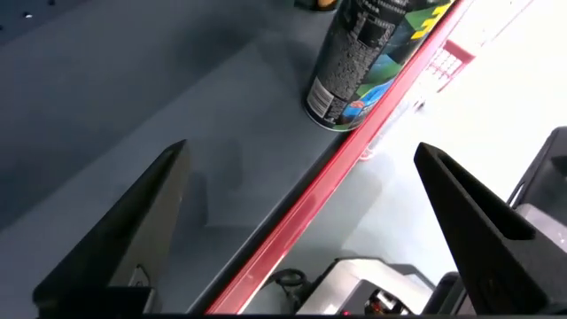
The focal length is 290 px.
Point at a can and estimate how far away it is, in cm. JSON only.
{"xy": [378, 31], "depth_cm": 18.2}
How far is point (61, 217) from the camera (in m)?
0.22
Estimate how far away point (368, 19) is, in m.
0.18
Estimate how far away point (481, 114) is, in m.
1.65
